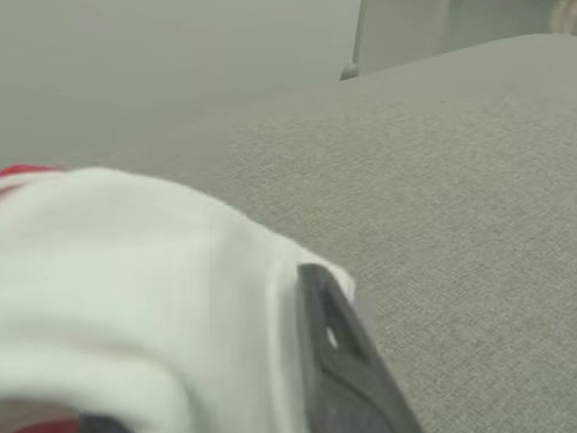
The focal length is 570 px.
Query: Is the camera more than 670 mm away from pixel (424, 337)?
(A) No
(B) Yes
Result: (A)
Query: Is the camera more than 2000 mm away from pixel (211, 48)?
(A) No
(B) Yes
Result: (A)
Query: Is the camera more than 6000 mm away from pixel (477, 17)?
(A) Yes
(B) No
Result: (B)
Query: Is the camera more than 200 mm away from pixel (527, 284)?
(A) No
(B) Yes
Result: (B)
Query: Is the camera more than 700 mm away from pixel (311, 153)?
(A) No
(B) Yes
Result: (A)
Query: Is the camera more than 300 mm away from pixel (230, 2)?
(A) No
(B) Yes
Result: (B)
